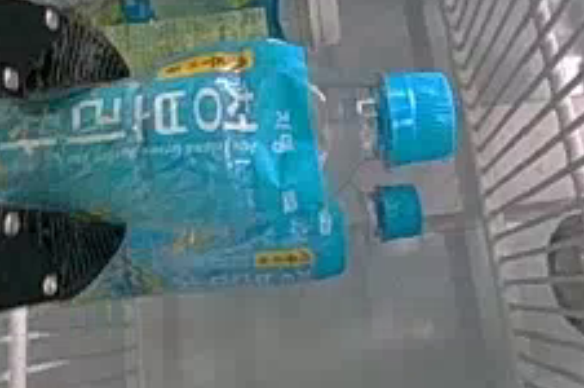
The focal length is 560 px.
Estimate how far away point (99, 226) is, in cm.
16.3
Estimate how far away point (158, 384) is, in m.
0.443
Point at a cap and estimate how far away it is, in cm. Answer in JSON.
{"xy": [417, 112], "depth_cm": 16.5}
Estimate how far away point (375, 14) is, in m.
0.506
